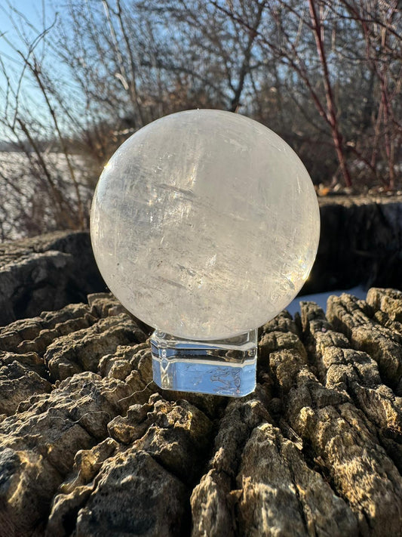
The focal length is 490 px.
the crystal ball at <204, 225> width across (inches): 2.2
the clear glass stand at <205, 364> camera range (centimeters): 13.9
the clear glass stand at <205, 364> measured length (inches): 1.1
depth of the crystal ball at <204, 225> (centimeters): 11.2
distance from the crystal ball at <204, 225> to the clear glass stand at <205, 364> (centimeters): 4.6
